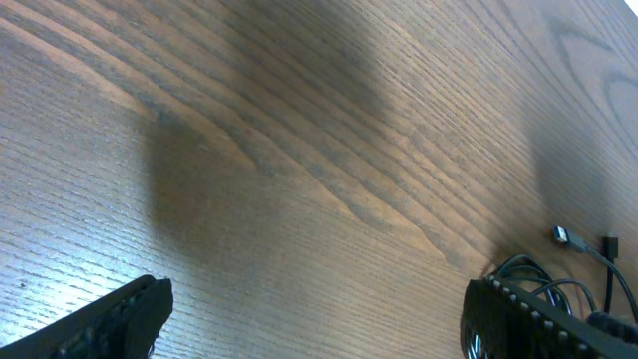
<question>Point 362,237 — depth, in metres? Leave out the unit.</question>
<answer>0.221</answer>
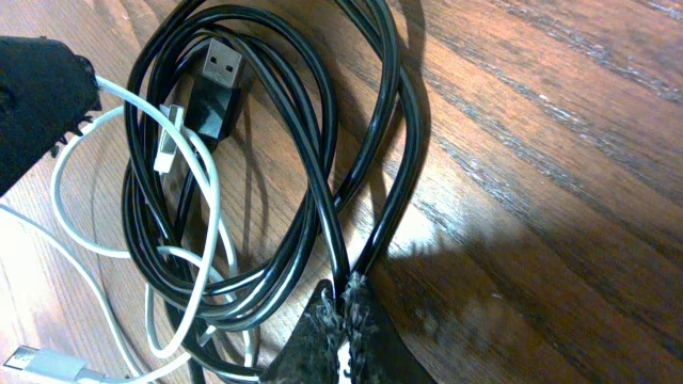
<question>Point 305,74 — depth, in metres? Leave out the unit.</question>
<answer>0.107</answer>
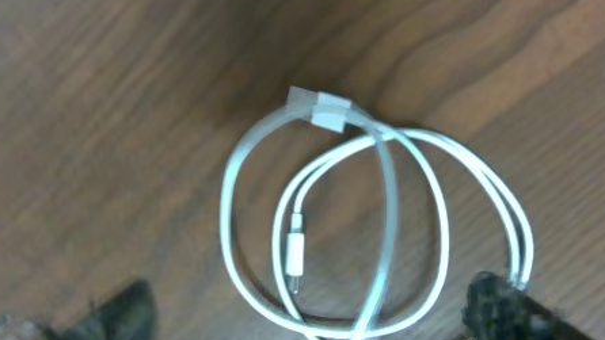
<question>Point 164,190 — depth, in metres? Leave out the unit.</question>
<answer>0.192</answer>
